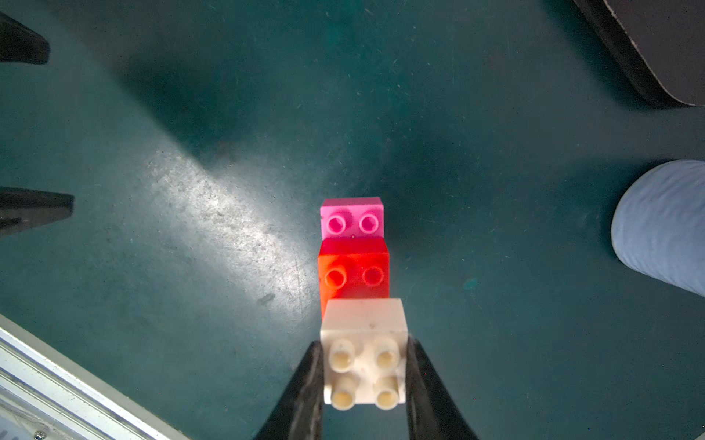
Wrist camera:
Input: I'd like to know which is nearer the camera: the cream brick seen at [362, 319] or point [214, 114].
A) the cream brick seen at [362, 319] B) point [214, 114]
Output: A
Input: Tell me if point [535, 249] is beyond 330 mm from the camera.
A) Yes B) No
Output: B
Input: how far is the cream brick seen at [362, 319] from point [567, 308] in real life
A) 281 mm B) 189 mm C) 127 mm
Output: A
